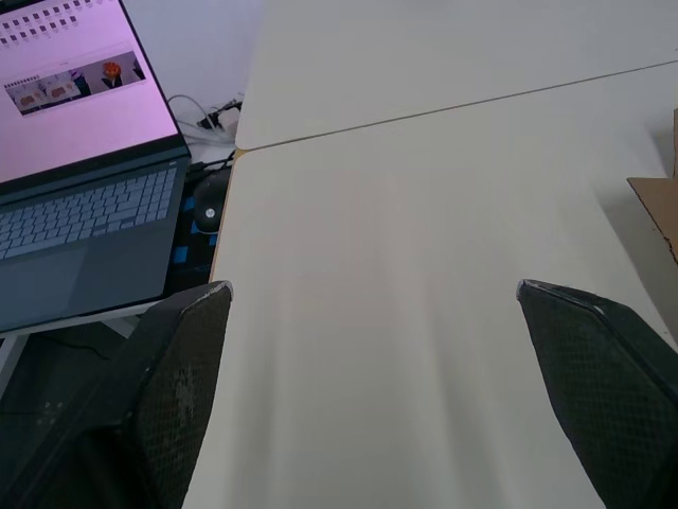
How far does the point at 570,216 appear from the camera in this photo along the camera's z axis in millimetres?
232

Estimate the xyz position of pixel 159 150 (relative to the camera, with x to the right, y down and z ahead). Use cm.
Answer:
(-27.0, -15.3, 62.2)

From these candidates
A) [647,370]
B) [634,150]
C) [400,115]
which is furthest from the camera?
[400,115]

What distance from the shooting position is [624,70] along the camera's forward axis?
290 mm

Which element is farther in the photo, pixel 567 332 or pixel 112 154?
pixel 112 154

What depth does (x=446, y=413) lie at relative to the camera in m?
0.19

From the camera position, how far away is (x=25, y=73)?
22.99 inches

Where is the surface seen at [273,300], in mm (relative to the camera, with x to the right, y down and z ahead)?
(-40, 30, 255)

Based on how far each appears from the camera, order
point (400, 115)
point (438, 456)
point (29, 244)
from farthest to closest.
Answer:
point (29, 244), point (400, 115), point (438, 456)

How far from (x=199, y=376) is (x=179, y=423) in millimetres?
11

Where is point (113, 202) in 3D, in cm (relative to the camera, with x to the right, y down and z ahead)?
(-32.8, -7.3, 60.3)

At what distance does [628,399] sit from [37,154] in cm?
80.0

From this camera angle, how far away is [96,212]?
0.60 metres

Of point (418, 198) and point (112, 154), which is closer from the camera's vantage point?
point (418, 198)

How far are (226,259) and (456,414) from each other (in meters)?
0.18

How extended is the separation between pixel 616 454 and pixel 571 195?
0.20m

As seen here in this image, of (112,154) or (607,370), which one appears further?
(112,154)

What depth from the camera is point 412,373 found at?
0.21 m

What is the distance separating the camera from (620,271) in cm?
20.8

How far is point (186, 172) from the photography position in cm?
59.8

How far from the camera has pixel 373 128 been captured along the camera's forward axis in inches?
12.80

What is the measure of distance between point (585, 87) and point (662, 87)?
0.04 metres
